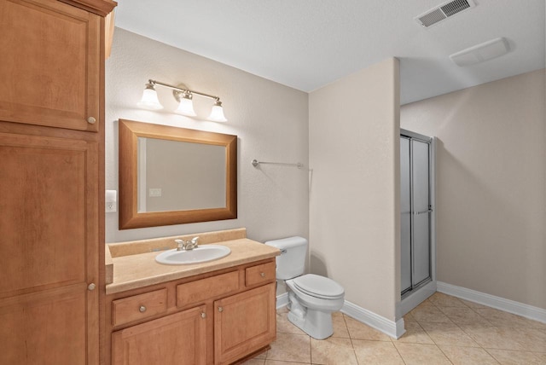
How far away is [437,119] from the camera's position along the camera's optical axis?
3.09 m

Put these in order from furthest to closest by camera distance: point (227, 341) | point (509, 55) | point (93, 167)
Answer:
1. point (509, 55)
2. point (227, 341)
3. point (93, 167)

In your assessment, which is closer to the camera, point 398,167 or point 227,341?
point 227,341

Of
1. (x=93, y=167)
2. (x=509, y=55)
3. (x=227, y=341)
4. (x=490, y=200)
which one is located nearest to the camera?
(x=93, y=167)

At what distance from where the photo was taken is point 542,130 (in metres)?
2.39

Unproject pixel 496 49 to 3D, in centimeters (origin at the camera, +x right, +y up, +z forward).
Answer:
(182, 109, 199)

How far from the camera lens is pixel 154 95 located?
1794mm

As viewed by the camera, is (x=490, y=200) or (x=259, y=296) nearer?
(x=259, y=296)

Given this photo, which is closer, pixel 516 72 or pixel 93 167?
pixel 93 167

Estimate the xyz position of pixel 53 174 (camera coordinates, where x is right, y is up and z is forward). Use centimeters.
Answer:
(-96, 4, 106)

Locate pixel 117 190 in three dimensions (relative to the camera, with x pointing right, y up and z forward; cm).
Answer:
(-111, -6, 173)

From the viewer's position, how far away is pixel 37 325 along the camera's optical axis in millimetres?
1028

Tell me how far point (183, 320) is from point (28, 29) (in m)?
1.60

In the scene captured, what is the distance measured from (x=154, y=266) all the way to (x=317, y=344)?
149 centimetres

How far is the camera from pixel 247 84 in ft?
7.98

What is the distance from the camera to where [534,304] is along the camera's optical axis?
2.41m

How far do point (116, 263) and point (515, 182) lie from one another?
369cm

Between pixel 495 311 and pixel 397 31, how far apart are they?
2941mm

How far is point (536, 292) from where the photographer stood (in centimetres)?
241

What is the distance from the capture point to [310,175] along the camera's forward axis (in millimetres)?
2939

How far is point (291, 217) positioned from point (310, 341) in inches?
47.1

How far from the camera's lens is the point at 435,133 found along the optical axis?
311 centimetres

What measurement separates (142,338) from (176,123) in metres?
1.49
